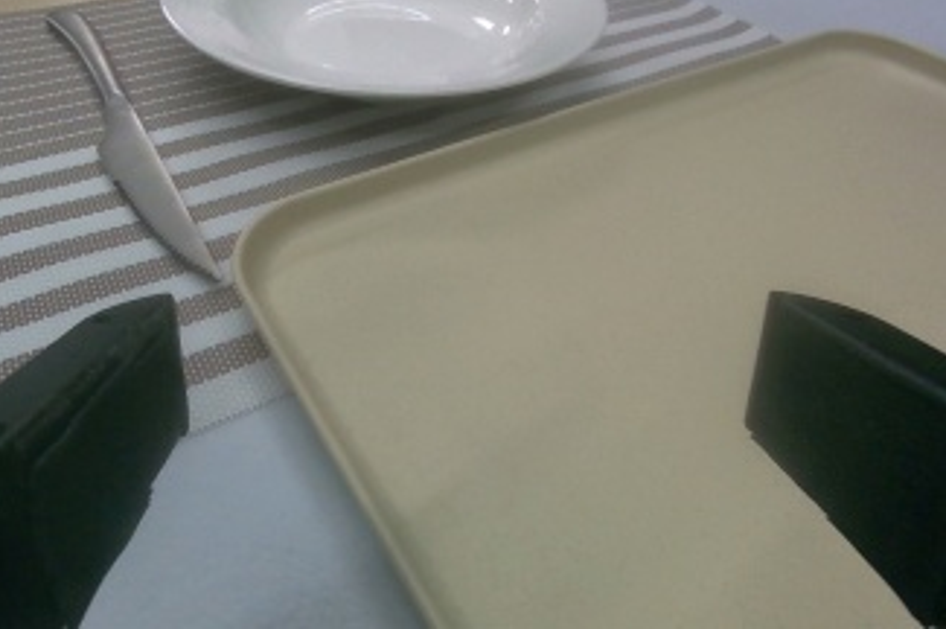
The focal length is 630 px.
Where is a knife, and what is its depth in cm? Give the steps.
Position in the image: (132, 164)
Opposite edges: (104, 163), (148, 140)
Span in pixels = sqrt((148 - 104)^2 + (163 - 140)^2) = 50 px
True span: about 1.9 cm
Distance = focal length * true span / span in pixels = 630 * 1.9 / 50 = 23.9 cm
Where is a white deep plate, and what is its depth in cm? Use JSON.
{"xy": [365, 13], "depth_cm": 34.3}
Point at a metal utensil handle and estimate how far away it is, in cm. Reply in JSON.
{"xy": [62, 21], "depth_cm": 32.4}
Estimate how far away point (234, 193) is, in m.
0.241
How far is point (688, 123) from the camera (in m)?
0.287
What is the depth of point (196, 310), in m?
0.199
